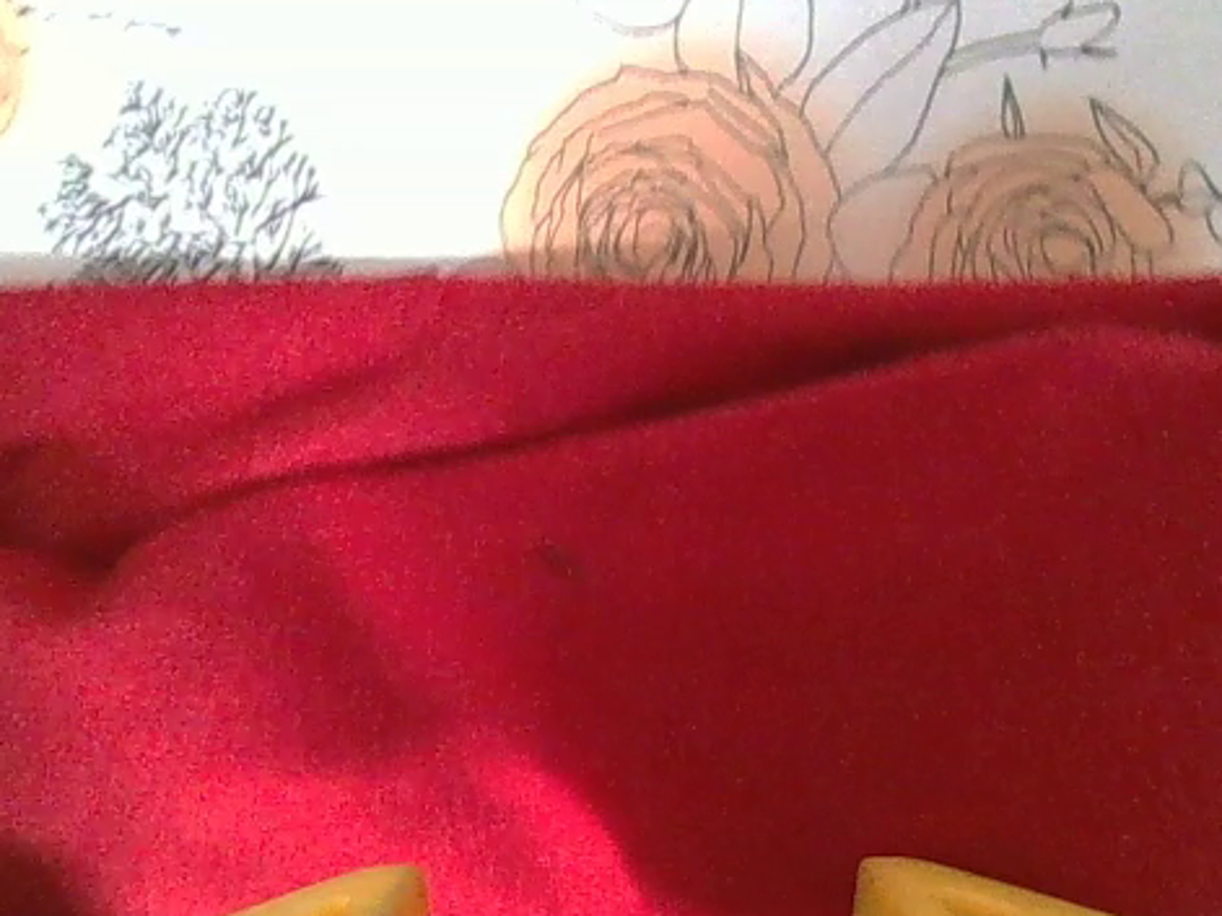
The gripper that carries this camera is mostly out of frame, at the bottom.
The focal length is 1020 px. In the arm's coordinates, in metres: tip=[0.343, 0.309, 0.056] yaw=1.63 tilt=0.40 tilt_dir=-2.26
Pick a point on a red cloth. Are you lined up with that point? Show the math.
Red cloth: at (626, 608)
Spot straight below the gripper: (684, 833)
Error right in the picture ≈ -0.008 m
Error up in the picture ≈ 0.023 m
Picture right, in the arm's axes = (cos(yaw), sin(yaw)) = (cos(1.63), sin(1.63)) = (-0.059, 0.998)
Picture up, in the arm's axes = (-sin(yaw), cos(yaw)) = (-0.998, -0.059)
Move = error right × picture right + error up × picture up = -0.008 × (-0.059, 0.998) + 0.023 × (-0.998, -0.059) = (-0.022, -0.009) m
Goal = tip + move = (0.343, 0.309) + (-0.022, -0.009) = (0.321, 0.300) m
Length of the move = √((-0.022)² + (-0.009)²) = 0.024 m
Lined up (within 0.02 m)? 0.024 ≥ 0.02, so no
